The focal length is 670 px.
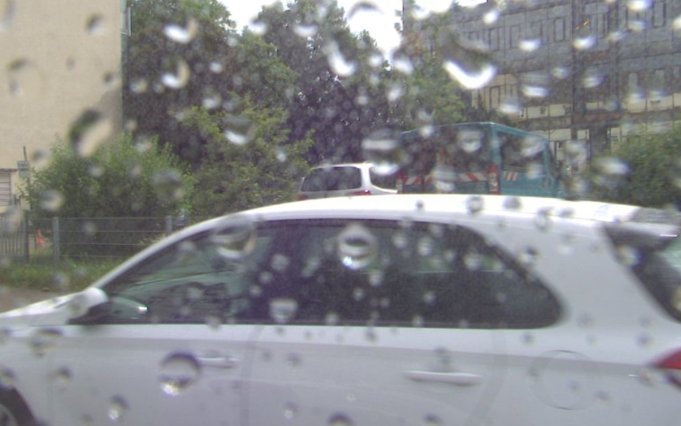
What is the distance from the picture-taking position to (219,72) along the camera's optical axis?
29.6m

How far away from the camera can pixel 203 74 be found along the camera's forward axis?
3129 cm

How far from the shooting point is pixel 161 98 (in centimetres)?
2919

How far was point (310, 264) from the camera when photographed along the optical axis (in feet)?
8.70

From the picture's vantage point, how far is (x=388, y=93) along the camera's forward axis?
3836 cm

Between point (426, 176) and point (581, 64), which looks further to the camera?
point (581, 64)

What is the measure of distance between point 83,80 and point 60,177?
1677 cm

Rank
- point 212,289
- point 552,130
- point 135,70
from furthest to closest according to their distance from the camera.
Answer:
point 552,130 → point 135,70 → point 212,289

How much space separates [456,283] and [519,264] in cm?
22

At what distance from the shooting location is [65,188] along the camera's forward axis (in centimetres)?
1295

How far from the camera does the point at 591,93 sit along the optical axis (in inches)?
1721

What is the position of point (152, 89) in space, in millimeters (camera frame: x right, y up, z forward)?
(-8426, 5297, 29165)

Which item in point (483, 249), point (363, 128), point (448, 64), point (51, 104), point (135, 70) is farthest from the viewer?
point (363, 128)

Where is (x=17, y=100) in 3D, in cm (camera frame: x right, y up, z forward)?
(-1276, 427, 2536)

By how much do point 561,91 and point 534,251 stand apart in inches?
1751

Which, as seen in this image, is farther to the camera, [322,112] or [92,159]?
[322,112]

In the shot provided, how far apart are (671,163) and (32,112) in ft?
80.0

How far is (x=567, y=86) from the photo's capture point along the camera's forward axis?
43739 millimetres

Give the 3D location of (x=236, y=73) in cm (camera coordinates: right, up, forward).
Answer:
(-528, 675, 3315)

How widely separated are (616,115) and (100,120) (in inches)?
1206

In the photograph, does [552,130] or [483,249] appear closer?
[483,249]

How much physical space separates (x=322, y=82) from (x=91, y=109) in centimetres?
1682

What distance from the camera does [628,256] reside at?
86.3 inches
